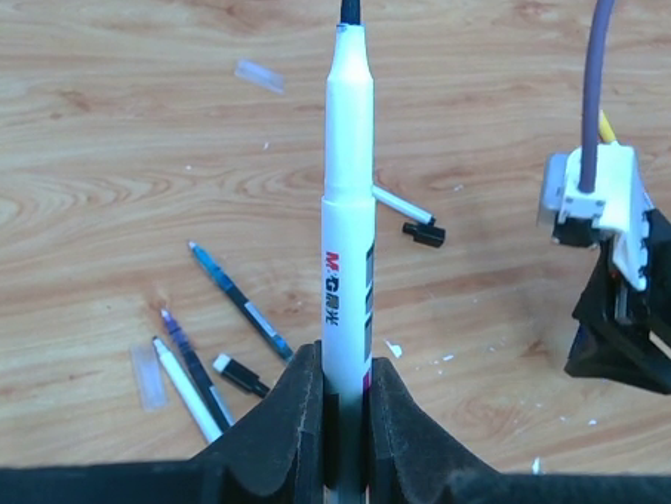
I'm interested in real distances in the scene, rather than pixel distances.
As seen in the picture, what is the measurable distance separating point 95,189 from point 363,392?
14.20 inches

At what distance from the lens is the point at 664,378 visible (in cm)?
34.7

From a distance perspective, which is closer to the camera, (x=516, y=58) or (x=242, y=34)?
(x=242, y=34)

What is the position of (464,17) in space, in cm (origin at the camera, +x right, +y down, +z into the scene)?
(12.9, -23.4, 59.0)

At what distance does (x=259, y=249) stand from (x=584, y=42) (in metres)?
0.431

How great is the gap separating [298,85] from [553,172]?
0.869 feet

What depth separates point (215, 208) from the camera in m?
0.437

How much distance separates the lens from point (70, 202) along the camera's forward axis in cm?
41.3

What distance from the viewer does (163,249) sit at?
414mm

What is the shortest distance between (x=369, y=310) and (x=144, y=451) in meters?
0.295

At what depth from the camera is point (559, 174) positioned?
0.307 metres

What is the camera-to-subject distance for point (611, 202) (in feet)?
0.952

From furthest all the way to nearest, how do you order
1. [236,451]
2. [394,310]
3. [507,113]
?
[507,113], [394,310], [236,451]

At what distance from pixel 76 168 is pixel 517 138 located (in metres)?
0.375

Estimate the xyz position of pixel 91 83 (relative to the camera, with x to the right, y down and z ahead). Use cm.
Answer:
(-18.8, -12.9, 45.8)

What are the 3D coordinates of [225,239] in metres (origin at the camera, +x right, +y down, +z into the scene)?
(-0.080, -0.009, 0.428)

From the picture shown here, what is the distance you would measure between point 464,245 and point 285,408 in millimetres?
392

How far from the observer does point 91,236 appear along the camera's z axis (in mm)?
406

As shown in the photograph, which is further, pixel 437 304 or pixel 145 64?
pixel 145 64

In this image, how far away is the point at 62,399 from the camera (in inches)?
14.06

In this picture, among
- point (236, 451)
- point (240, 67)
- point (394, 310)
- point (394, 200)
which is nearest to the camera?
point (236, 451)

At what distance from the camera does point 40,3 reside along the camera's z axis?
1.571 ft

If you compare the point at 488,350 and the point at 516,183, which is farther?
the point at 516,183
